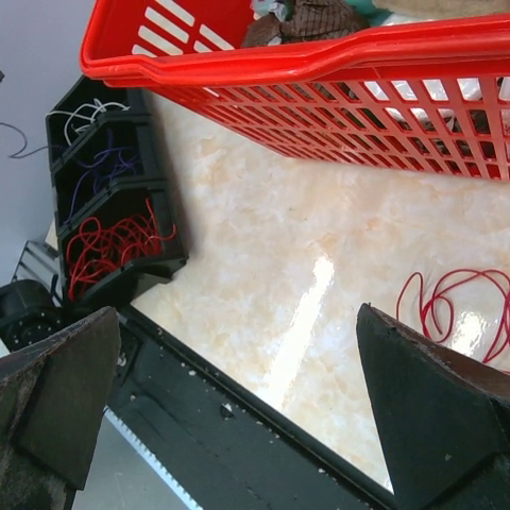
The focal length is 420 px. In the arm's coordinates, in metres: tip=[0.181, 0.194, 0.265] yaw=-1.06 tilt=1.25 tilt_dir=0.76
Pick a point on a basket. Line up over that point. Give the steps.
Basket: pixel (373, 96)
Spot straight below the gripper: (419, 355)
Error right in the picture ~ 0.033 m (measured in the arm's xy plane; from this camera angle, the point appears left of the landing spot)
Error up in the picture ~ 0.131 m
Picture right, in the arm's axes = (cos(yaw), sin(yaw)) = (cos(-1.06), sin(-1.06)) = (0.489, -0.872)
Picture up, in the arm's axes = (-sin(yaw), cos(yaw)) = (0.872, 0.489)
Move = error right * picture right + error up * picture up = 0.033 * (0.489, -0.872) + 0.131 * (0.872, 0.489) = (0.130, 0.035) m
New position = tip + move = (0.181, 0.194) + (0.130, 0.035) = (0.311, 0.229) m
Length of the move = sqrt(0.130**2 + 0.035**2) = 0.135 m
Lined up before the move (within 0.02 m)? 0.135 >= 0.02, so no
